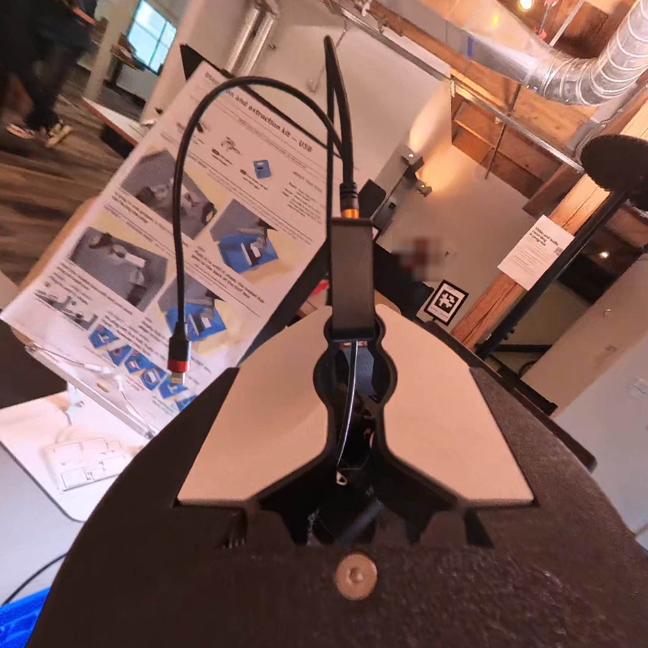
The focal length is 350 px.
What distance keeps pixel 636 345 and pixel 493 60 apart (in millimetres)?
3406

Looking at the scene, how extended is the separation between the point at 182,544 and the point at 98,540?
14 mm

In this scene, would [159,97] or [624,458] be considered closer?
[624,458]

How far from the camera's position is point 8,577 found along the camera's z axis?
42.1 cm

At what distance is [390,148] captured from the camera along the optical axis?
4336 millimetres

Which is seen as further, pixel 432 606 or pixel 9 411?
pixel 9 411

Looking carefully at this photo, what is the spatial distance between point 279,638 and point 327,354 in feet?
0.216

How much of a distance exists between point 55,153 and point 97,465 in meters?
4.087

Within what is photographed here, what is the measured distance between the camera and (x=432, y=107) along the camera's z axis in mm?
4353

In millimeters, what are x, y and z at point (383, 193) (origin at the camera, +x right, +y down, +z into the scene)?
(95, -192, 516)

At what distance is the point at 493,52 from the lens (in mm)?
2437

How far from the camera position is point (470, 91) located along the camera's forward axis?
379.4 cm

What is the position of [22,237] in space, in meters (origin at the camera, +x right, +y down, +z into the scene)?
(-1.754, -0.508, 2.277)

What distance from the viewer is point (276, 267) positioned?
1.575ft

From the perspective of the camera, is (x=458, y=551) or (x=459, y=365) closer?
(x=458, y=551)

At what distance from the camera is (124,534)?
6.1 cm

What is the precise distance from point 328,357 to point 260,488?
1.65 inches

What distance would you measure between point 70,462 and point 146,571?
0.620 meters

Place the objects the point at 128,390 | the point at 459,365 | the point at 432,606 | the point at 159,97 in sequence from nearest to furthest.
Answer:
1. the point at 432,606
2. the point at 459,365
3. the point at 128,390
4. the point at 159,97

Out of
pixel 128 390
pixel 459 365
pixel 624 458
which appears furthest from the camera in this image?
pixel 624 458

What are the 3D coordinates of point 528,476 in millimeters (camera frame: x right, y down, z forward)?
(40, 30, 63)

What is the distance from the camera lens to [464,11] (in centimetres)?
243.9

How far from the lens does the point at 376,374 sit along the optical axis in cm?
10.5
